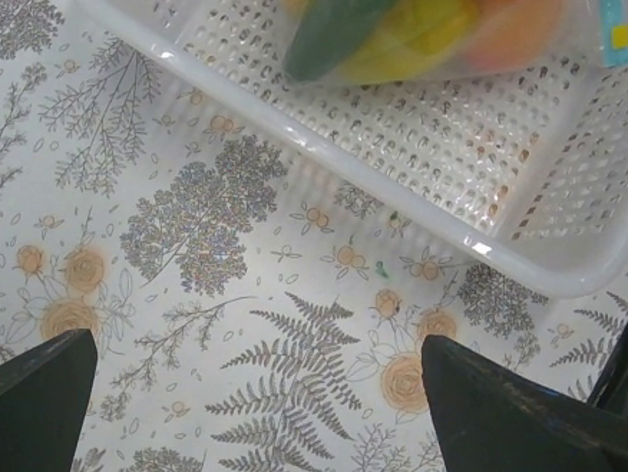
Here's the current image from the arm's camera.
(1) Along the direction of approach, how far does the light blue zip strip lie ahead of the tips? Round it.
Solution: 29 centimetres.
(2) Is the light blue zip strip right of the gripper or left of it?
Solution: Right.
